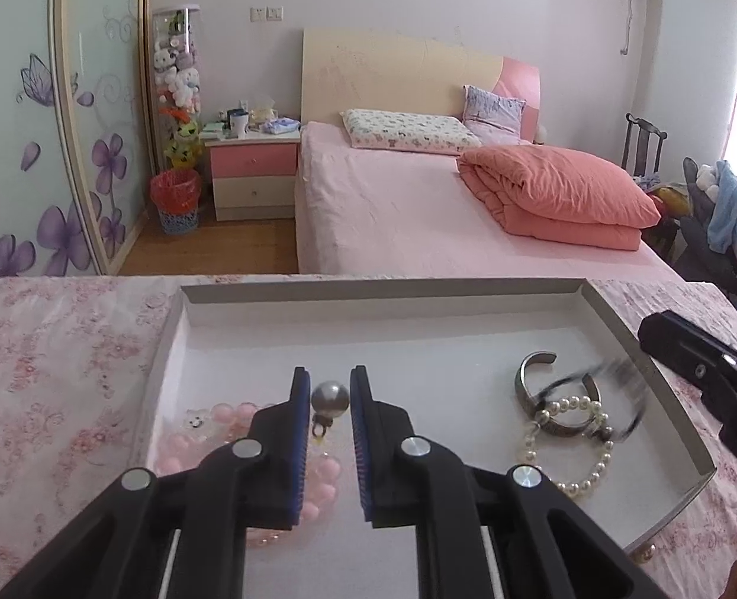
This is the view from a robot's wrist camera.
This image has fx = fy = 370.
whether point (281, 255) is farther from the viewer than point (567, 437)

yes

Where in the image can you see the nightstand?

(254, 170)

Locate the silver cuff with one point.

(532, 377)

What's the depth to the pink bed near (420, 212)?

The depth is 43.4 inches.

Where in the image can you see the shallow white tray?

(449, 342)

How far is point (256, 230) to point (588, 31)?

The distance is about 103.2 inches.

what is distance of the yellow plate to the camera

The camera can't see the yellow plate from here.

